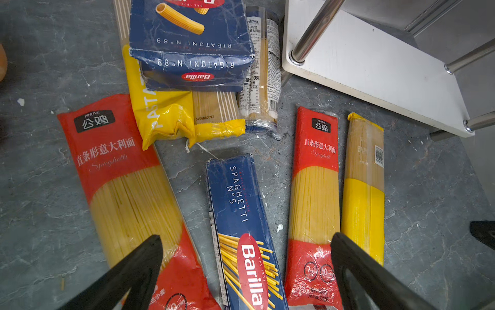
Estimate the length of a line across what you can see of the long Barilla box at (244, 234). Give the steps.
Real size ≈ 7.3 cm
Edges: (213, 242), (269, 229)
Apparent size = √((269 - 213)² + (242 - 229)²) = 57 px
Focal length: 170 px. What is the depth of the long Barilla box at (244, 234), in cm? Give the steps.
Depth = focal length × real size / apparent size = 170 × 7.3 / 57 = 21.8 cm
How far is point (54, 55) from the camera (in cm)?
24.3
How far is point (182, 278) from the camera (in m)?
0.190
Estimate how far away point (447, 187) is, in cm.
42.2
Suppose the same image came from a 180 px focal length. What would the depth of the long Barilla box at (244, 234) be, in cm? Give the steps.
Depth = focal length × real size / apparent size = 180 × 7.3 / 57 = 23.1 cm
